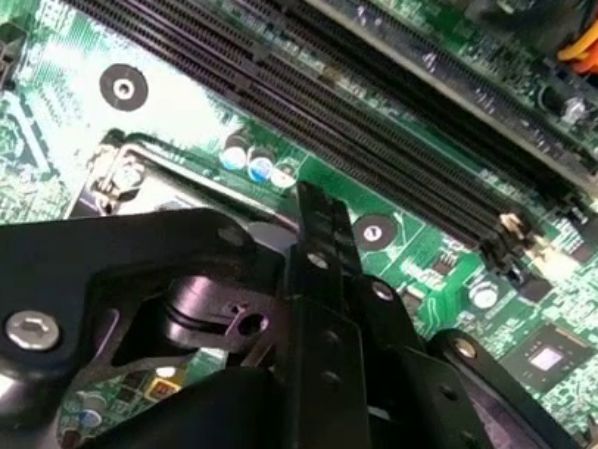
the spot at (408, 361) or the spot at (189, 108) farther away: the spot at (189, 108)
farther object (the spot at (171, 356) | the spot at (448, 142)): the spot at (448, 142)
the spot at (561, 253) depth estimate: 14.6 centimetres
estimated depth of the spot at (578, 326): 17.6 centimetres
the spot at (435, 365) camera range: 10.1 centimetres
